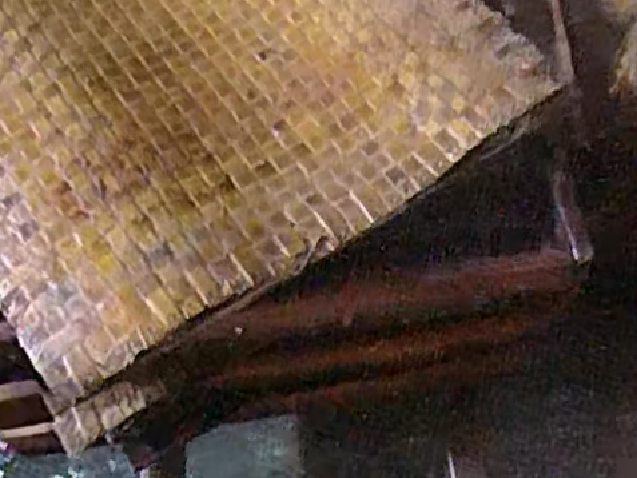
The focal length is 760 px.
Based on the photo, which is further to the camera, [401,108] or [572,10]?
[572,10]

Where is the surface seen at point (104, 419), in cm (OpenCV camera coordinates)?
(-17.7, 14.9, 65.4)

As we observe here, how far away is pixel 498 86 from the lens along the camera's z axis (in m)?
0.663

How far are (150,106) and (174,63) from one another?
0.059 metres

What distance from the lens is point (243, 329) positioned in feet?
2.105

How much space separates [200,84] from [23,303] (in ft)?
0.799

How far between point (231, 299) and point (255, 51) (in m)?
0.264

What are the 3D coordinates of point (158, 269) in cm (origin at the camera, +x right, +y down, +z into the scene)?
(-11.9, 2.2, 57.5)

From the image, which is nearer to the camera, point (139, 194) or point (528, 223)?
point (139, 194)

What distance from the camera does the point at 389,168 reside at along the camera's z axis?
647mm

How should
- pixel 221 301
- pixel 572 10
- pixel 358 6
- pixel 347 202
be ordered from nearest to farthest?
1. pixel 221 301
2. pixel 347 202
3. pixel 358 6
4. pixel 572 10

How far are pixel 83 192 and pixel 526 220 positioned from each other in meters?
0.377

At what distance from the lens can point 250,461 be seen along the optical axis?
1.310 m

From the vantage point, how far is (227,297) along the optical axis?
572mm

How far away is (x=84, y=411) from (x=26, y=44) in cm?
32.7

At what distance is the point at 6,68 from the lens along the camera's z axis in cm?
67.3

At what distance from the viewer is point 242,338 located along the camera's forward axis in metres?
0.663

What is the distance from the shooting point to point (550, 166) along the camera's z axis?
2.108ft

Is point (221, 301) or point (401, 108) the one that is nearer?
point (221, 301)

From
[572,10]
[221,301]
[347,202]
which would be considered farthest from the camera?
[572,10]

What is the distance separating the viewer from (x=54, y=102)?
2.141 ft

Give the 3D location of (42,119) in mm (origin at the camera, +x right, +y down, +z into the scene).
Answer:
(-230, -100, 640)

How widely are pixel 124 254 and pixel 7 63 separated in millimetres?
232
